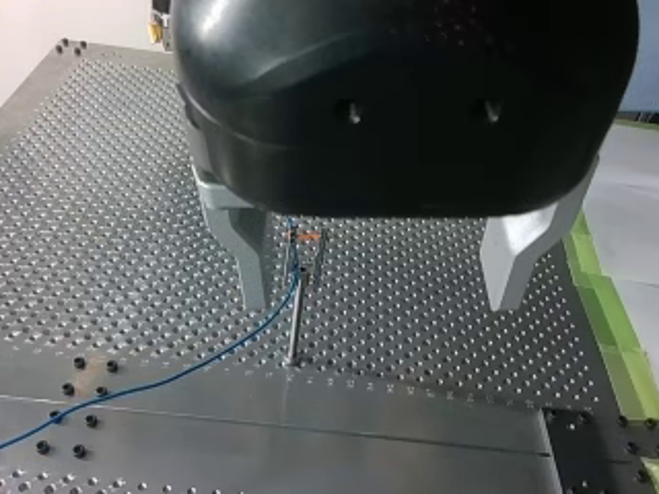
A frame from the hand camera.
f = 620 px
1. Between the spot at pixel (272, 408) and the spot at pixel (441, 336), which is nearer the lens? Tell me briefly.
Pretty sure it's the spot at pixel (272, 408).
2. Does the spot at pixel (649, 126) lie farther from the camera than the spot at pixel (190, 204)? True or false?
true
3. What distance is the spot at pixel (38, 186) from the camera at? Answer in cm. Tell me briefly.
Approximately 78.3 centimetres.
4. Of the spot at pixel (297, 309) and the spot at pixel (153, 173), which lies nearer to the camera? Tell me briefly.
The spot at pixel (297, 309).
